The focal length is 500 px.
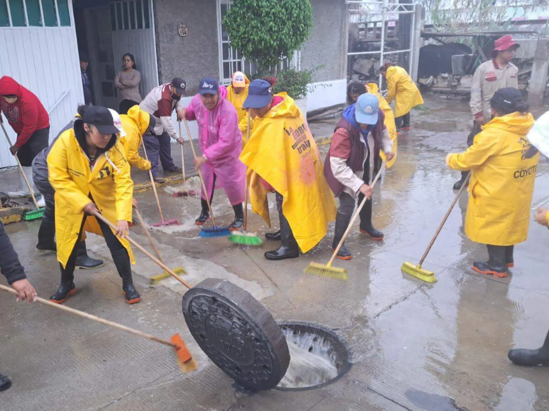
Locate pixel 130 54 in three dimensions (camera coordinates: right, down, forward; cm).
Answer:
(-250, -263, 856)

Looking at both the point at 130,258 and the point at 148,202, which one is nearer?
the point at 130,258

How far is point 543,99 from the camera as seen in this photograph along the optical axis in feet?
45.9

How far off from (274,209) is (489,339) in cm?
329

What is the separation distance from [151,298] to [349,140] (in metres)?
2.26

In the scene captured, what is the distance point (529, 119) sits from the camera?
4206 millimetres

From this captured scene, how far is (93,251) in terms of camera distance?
509 cm

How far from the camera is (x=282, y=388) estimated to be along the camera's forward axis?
10.1 feet

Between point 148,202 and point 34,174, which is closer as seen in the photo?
point 34,174

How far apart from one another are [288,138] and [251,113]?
720mm

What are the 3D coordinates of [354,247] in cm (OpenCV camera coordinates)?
(83, 44, 527)

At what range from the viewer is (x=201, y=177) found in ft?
18.5

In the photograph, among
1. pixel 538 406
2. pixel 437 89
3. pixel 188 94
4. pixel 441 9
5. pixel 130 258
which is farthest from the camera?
pixel 441 9

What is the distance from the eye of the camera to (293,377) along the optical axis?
3287 millimetres

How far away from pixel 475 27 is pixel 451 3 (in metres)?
1.93

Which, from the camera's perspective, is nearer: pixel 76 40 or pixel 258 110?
pixel 258 110

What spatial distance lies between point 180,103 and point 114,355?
6379 mm

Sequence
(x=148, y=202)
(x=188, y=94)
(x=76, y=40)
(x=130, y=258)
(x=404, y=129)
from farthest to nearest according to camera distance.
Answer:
1. (x=404, y=129)
2. (x=188, y=94)
3. (x=76, y=40)
4. (x=148, y=202)
5. (x=130, y=258)

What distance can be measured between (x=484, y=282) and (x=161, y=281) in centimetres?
282

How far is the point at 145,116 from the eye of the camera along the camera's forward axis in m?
5.67

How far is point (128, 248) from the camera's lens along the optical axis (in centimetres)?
392

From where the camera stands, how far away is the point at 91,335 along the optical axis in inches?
142

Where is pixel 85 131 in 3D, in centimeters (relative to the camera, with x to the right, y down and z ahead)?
(-140, -55, 362)
